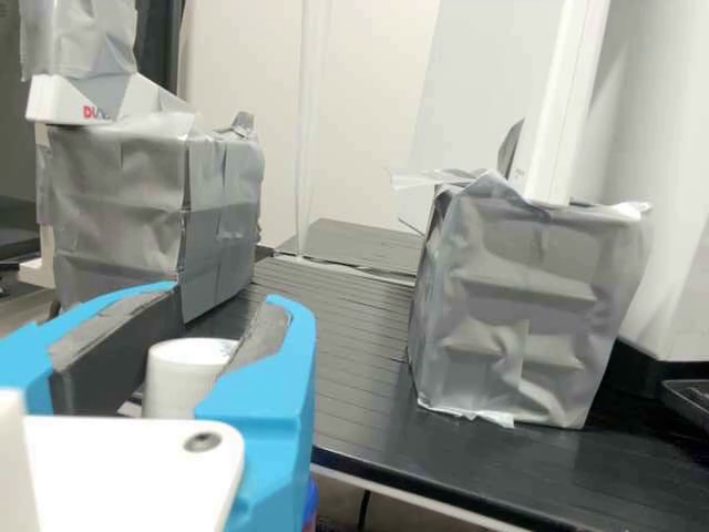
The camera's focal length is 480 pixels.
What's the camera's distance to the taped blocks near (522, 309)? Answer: 23.6cm
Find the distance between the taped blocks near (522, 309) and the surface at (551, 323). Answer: 1.6cm
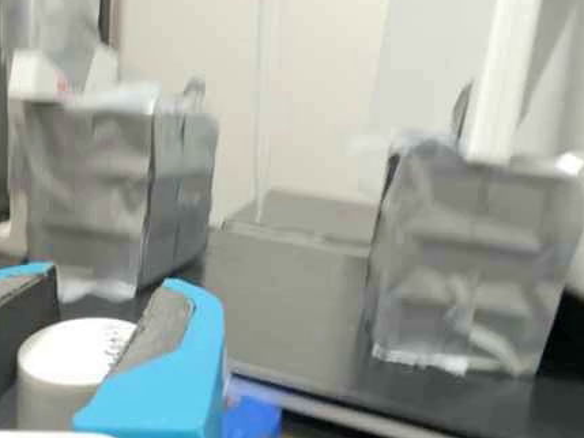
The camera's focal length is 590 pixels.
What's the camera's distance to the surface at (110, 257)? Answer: 36.3cm
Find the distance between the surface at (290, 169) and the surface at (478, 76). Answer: 84.8cm
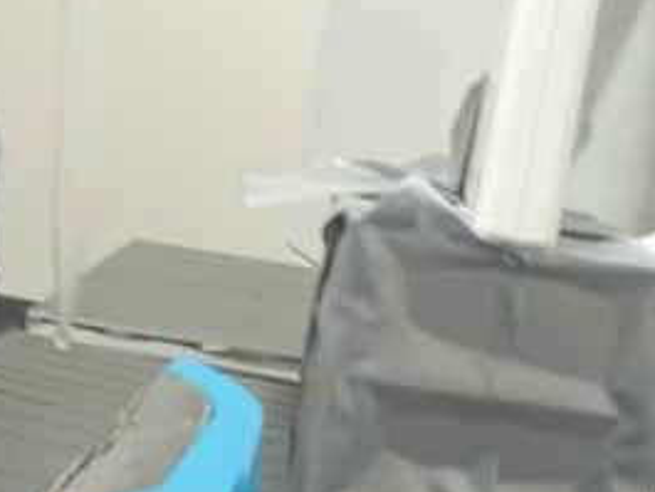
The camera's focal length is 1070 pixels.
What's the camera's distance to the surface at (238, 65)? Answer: 107.6cm
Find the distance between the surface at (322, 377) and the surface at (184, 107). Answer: 84.6cm
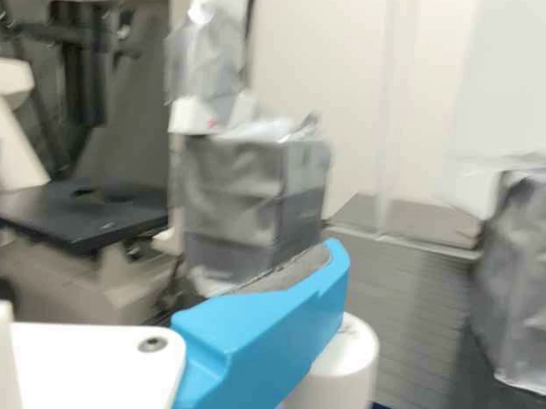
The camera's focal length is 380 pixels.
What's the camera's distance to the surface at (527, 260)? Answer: 19.4cm
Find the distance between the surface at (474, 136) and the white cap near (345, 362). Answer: 35.6cm
